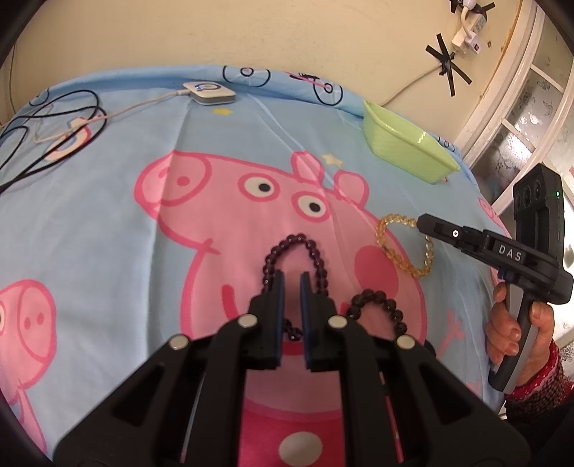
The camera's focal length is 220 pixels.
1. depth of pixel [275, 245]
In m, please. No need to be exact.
approx. 0.15 m
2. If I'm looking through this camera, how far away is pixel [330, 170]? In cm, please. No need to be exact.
approx. 23 cm
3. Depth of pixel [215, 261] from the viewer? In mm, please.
approx. 126 mm
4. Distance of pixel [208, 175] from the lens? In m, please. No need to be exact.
approx. 0.17 m
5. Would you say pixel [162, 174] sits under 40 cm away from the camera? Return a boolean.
true
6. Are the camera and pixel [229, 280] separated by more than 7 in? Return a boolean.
false
